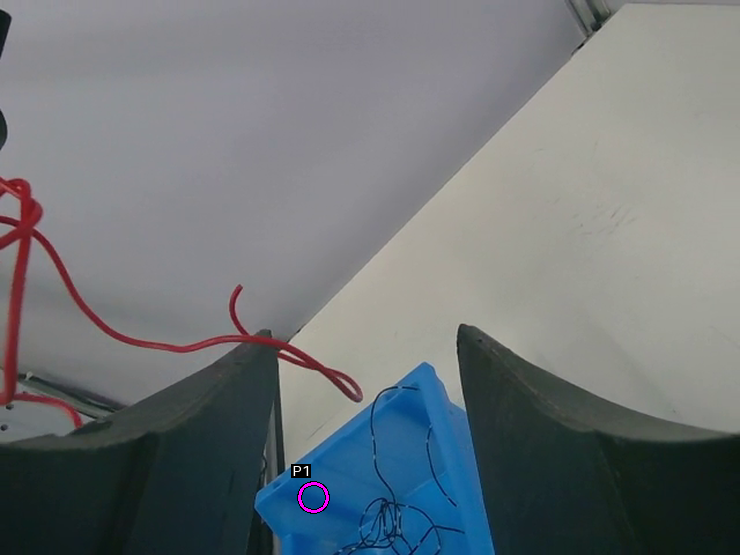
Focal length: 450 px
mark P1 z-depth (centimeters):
38.7
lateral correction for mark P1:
left
